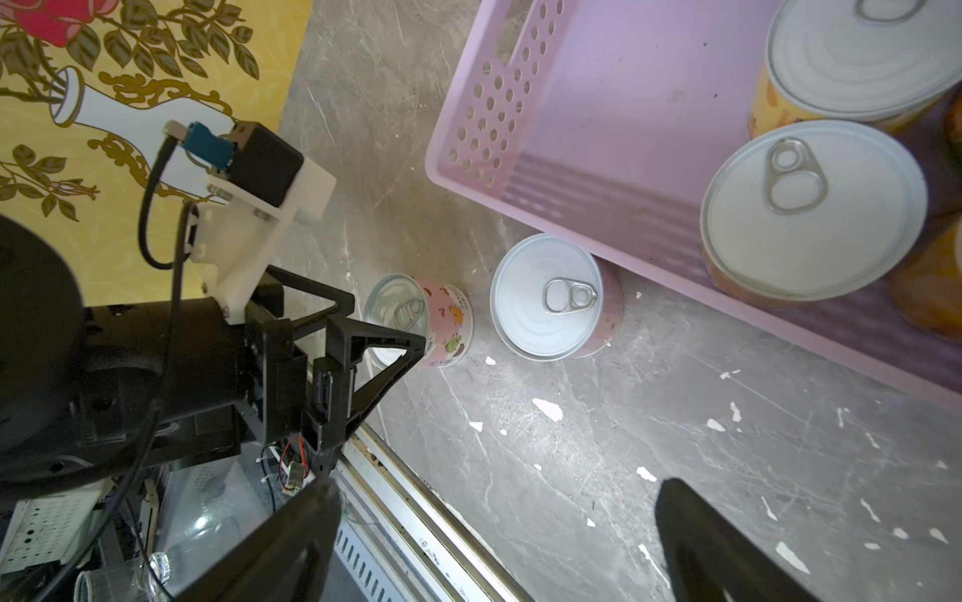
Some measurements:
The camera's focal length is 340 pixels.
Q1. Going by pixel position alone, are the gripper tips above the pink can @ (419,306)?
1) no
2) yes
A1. 1) no

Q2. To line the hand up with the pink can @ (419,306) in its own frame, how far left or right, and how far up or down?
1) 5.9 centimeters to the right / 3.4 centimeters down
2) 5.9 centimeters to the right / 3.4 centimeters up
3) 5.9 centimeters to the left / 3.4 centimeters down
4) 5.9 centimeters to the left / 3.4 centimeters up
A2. 3) 5.9 centimeters to the left / 3.4 centimeters down

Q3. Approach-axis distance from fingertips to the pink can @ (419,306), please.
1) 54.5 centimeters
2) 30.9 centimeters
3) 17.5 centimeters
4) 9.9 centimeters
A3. 3) 17.5 centimeters

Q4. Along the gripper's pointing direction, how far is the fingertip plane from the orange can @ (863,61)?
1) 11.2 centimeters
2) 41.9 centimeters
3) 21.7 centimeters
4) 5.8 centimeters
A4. 1) 11.2 centimeters

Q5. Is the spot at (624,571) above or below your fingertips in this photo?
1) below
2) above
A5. 1) below

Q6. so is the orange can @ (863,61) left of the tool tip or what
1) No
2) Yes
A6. 1) No

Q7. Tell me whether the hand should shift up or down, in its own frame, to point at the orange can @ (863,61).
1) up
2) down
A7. 1) up

